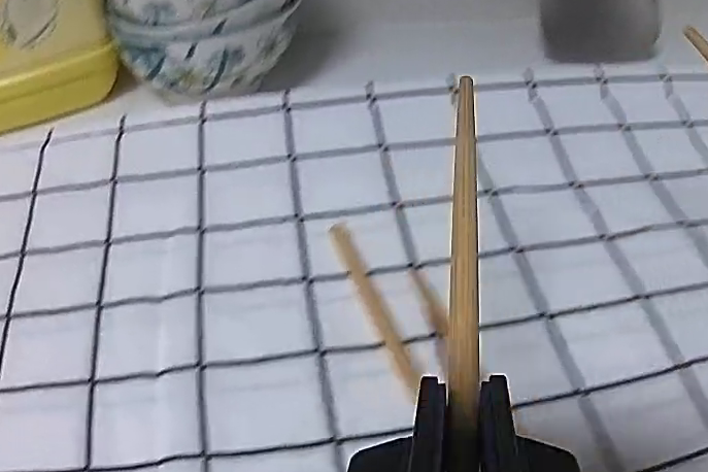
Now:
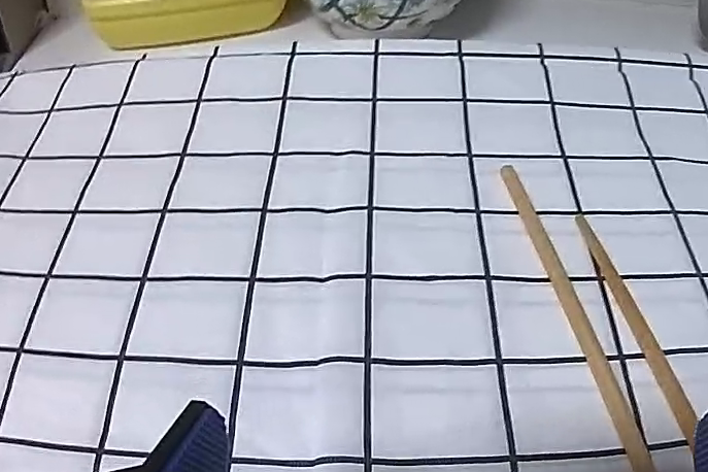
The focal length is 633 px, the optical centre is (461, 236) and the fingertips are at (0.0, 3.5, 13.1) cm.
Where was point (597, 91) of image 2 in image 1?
[431, 126]
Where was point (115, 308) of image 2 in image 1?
out of view
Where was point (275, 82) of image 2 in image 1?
[105, 164]
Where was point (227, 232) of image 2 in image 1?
[66, 333]
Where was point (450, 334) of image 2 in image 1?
[287, 417]
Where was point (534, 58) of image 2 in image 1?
[363, 100]
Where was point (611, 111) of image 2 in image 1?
[447, 147]
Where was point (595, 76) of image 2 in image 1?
[428, 111]
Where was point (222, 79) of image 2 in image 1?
[55, 167]
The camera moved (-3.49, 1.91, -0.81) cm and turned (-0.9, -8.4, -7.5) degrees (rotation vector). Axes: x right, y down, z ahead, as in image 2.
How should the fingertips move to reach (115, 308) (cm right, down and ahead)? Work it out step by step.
Same point in image 1: out of view, so can't triangulate
Depth ≈ 22.4 cm
Right of the camera ≈ -13.8 cm
Down from the camera ≈ 2.9 cm
Offset = (right, down, depth) - fingertips = (-13.8, 2.9, 22.4) - (0.0, 3.5, 13.1) = (-13.8, -0.6, 9.3) cm
If I closed now, would that point be between the fingertips? no
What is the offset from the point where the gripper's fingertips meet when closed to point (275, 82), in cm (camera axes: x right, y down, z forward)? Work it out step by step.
Same point in image 1: (105, 164)
Lens distortion: too large to triangulate
Depth ≈ 32.4 cm
Right of the camera ≈ -10.0 cm
Down from the camera ≈ -8.3 cm
Offset = (right, down, depth) - fingertips = (-10.0, -8.3, 32.4) - (0.0, 3.5, 13.1) = (-10.0, -11.8, 19.3) cm
If I closed now, would that point be between the fingertips? no
